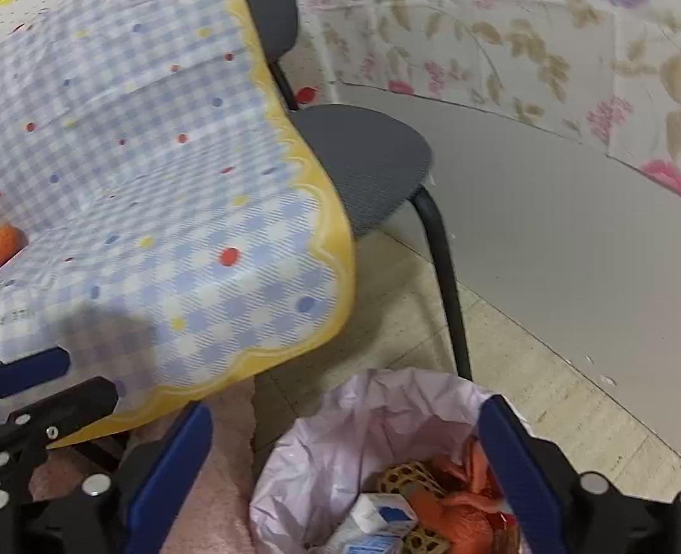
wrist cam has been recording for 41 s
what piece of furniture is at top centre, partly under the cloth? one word chair
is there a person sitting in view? no, nobody there
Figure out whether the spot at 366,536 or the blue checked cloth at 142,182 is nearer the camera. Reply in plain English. The spot at 366,536 is the nearer one.
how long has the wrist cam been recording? It has been recording for 41 s.
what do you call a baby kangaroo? a joey
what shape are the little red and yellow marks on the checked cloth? round dots
